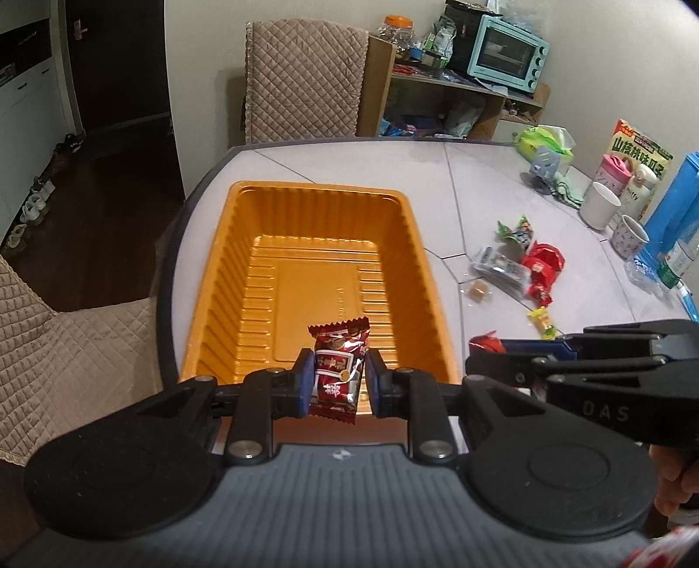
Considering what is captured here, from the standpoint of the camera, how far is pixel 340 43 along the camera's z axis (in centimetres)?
95.0

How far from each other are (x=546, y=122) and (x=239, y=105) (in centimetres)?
145.5

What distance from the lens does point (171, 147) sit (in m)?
1.94

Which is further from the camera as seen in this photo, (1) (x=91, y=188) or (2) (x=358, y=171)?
(1) (x=91, y=188)

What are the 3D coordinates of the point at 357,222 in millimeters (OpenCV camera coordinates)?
(21, -68, 411)

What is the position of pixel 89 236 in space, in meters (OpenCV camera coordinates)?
(-1.341, -0.212, 1.345)

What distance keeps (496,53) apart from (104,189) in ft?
7.53

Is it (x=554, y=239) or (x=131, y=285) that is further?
(x=131, y=285)

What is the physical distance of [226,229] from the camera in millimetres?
319

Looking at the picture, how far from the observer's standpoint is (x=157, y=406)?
7.6 cm

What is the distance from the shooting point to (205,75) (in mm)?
1063

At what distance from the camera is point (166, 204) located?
1556mm

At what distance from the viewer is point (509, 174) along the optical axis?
65.3 centimetres

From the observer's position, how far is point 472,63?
105.5cm

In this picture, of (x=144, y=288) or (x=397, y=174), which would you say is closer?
(x=397, y=174)

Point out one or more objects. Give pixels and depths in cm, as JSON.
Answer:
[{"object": "dark red packet", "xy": [339, 372], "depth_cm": 14.8}, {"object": "orange tray", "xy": [430, 280], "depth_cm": 30.8}]

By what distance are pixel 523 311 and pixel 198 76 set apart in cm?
136.7

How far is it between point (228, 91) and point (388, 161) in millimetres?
971
